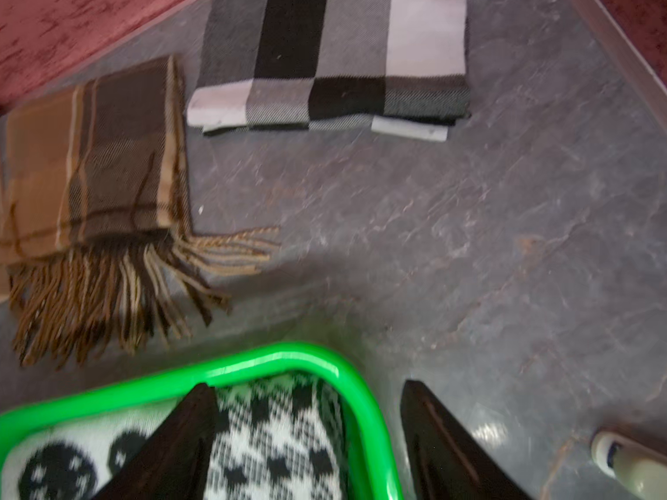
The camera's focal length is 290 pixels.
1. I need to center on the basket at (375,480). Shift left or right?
Right.
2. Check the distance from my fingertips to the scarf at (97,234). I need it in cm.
About 35.5 cm.
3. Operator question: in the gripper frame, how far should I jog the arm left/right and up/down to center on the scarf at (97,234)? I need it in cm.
Left 24.7 cm and down 6.7 cm.
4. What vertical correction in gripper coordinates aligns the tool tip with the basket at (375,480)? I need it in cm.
Down 12.7 cm.
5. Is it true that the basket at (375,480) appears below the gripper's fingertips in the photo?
Yes.
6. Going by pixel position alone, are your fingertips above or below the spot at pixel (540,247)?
Below.
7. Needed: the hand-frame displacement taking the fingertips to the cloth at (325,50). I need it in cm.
Right 2.0 cm, up 11.4 cm and forward 32.0 cm.
